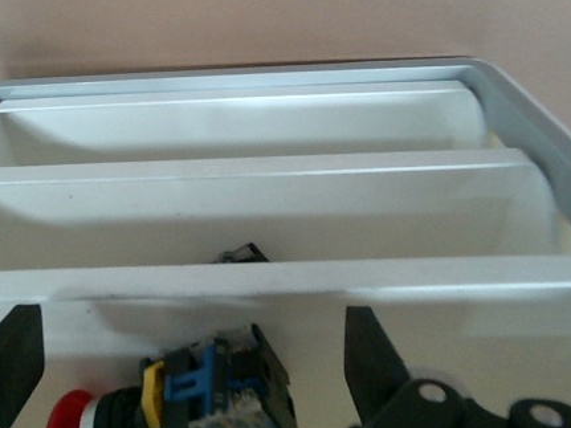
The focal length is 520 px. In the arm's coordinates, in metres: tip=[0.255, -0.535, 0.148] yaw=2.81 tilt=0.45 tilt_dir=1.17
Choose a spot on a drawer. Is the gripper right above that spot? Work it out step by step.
Drawer: pixel (237, 282)
Going straight down, the gripper lands at: (194, 333)
Error right in the picture: about 0.014 m
Error up in the picture: about 0.022 m
Picture right, in the arm's axes = (cos(yaw), sin(yaw)) = (cos(2.81), sin(2.81)) = (-0.946, 0.326)
Picture up, in the arm's axes = (-sin(yaw), cos(yaw)) = (-0.326, -0.946)
Move = error right * picture right + error up * picture up = 0.014 * (-0.946, 0.326) + 0.022 * (-0.326, -0.946) = (-0.020, -0.016) m
New position = tip + move = (0.255, -0.535) + (-0.020, -0.016) = (0.235, -0.551) m
Distance to move = sqrt((-0.020)^2 + (-0.016)^2) = 0.026 m
Lined up (within 0.02 m)? 0.026 >= 0.02, so no
